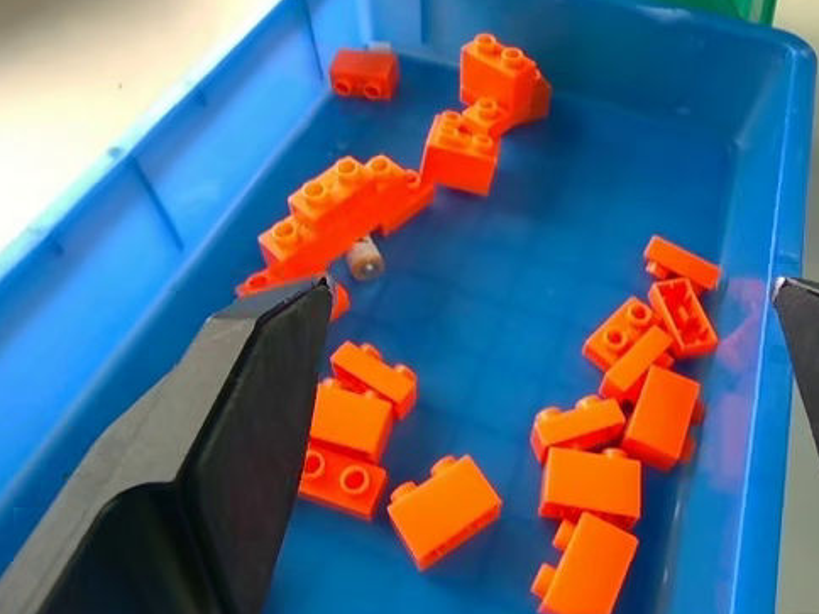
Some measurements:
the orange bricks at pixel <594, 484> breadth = 1.7 centimetres.
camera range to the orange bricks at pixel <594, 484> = 20.1 centimetres.
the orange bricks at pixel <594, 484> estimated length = 3.0 centimetres.
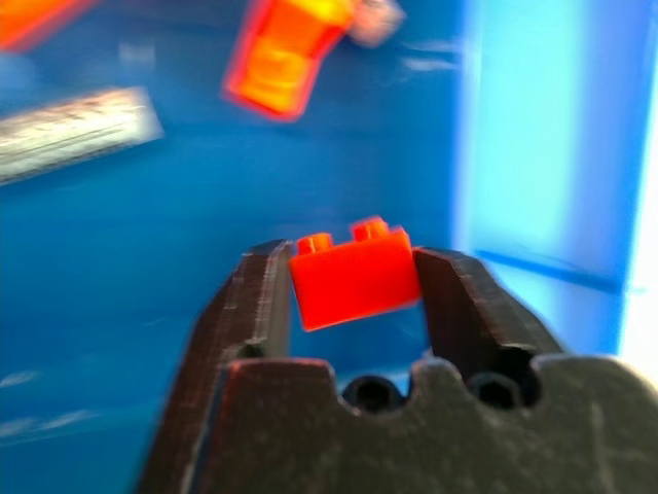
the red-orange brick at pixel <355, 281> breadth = 2.0 centimetres.
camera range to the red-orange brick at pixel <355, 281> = 10.9 centimetres.
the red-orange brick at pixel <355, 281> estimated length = 3.3 centimetres.
